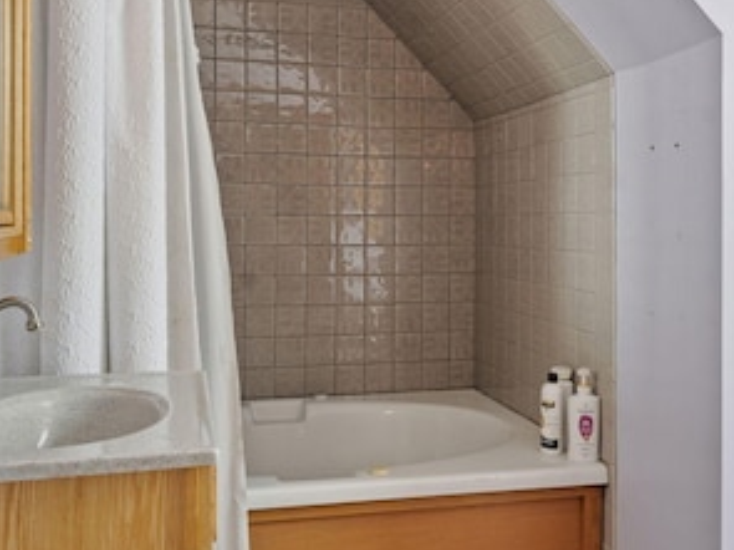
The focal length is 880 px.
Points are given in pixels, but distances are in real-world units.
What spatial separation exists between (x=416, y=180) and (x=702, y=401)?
1.67 meters

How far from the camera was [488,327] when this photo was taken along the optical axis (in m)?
3.25

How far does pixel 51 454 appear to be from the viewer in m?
1.24

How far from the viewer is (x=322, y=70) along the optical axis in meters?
3.21

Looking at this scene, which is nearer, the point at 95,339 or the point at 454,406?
the point at 95,339

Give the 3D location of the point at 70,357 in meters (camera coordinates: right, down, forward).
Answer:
(-0.61, 0.17, 1.88)

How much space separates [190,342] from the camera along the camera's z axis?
1998 millimetres

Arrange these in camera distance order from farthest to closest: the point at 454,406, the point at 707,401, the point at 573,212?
the point at 454,406, the point at 573,212, the point at 707,401

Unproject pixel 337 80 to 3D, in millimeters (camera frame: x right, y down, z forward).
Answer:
(-106, -716, 3228)

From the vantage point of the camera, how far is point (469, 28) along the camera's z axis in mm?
2729

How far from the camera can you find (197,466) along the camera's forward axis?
125cm

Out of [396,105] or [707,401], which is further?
[396,105]

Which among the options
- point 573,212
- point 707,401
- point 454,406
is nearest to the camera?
point 707,401

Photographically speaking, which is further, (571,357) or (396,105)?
(396,105)

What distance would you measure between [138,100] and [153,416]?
2.32 ft

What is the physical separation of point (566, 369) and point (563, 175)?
1.89 ft

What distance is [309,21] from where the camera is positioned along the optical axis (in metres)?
3.19

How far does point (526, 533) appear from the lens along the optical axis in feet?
7.61

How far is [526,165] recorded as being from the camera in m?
2.87

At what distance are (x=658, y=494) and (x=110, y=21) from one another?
5.36 feet

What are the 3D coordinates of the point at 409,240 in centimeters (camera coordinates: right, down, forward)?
(16, -13, 332)

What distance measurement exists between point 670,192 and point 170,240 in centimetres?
113

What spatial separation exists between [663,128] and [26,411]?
1.48 m
